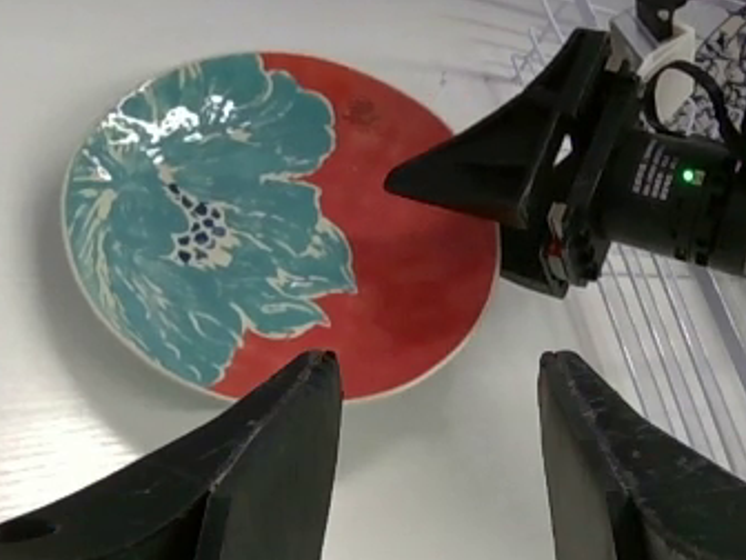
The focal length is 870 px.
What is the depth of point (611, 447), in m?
0.10
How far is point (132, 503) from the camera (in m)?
0.08
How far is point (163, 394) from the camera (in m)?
0.39
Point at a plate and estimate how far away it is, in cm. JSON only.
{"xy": [238, 241], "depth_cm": 44.1}
